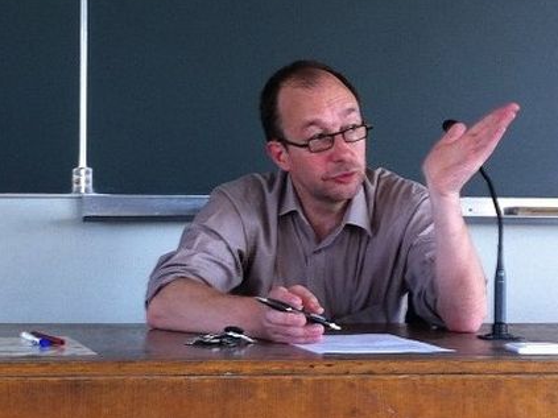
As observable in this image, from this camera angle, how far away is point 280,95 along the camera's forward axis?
2.91 m

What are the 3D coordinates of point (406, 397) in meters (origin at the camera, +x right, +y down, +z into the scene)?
(0.18, 0.27, 1.82)

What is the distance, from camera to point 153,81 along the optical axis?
3344mm

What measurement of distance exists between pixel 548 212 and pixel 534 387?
1677 millimetres

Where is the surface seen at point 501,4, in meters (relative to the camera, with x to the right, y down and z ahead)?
(0.60, -0.55, 3.49)

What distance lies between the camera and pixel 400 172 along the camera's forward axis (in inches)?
135

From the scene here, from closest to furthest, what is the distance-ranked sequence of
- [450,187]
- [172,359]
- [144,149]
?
[172,359]
[450,187]
[144,149]

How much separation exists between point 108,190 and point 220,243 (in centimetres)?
69

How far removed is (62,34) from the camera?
3.30m

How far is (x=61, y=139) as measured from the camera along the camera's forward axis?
10.8 feet

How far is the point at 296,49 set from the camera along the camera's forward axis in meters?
3.41

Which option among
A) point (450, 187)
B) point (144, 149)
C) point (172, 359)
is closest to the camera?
point (172, 359)

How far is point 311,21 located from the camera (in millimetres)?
3418

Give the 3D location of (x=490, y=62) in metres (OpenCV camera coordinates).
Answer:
(0.57, -0.39, 3.48)

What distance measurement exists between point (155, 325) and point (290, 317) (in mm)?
467

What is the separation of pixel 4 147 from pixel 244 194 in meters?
0.77

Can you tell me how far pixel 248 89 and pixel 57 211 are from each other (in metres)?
0.59

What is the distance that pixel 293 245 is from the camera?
2.84 metres

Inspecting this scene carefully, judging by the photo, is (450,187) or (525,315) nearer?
(450,187)

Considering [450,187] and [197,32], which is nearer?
[450,187]

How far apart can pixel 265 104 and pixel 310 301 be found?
0.84 metres

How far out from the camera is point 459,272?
2.49m

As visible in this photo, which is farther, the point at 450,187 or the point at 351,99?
the point at 351,99
